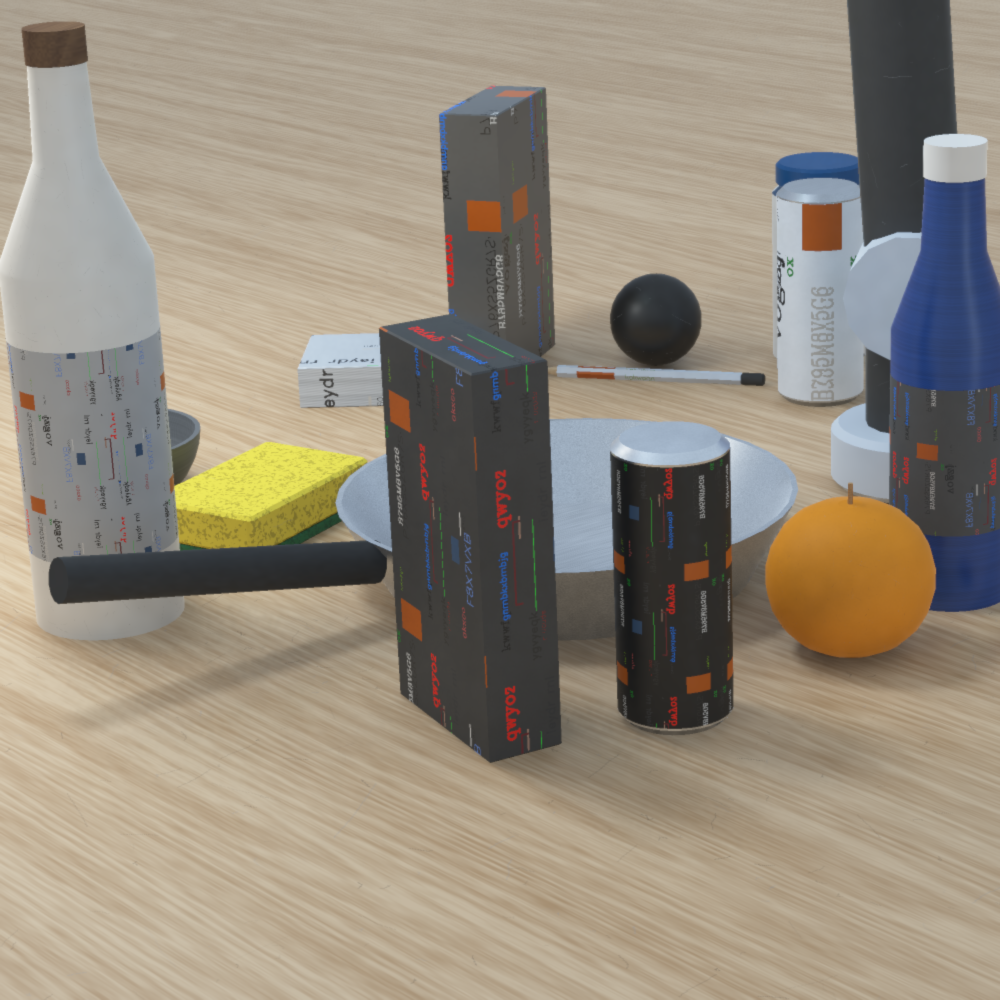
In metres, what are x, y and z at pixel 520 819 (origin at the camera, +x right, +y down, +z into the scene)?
(0.009, 0.135, 1.115)

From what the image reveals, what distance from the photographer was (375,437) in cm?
161.2

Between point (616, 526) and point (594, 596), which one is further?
point (594, 596)

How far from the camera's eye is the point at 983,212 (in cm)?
126.5

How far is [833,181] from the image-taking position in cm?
161.8

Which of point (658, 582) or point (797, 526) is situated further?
point (797, 526)

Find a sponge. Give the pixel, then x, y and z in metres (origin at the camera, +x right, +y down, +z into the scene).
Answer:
[263, 498], at (-0.128, -0.001, 1.426)

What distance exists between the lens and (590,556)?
1.393 meters

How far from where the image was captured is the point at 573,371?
1.707 meters

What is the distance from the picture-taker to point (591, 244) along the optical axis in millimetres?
2041

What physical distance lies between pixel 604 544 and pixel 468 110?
37.6 cm

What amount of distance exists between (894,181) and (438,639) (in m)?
0.404

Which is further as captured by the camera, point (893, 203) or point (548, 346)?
point (548, 346)

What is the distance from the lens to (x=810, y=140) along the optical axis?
7.761 ft

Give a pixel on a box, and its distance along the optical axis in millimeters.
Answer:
(499, 214), 1664 millimeters

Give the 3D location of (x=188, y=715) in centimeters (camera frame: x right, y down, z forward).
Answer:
(-14.5, 10.1, 123.1)

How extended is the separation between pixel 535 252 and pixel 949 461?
1.666ft

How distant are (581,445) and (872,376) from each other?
0.546ft

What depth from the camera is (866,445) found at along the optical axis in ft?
4.781
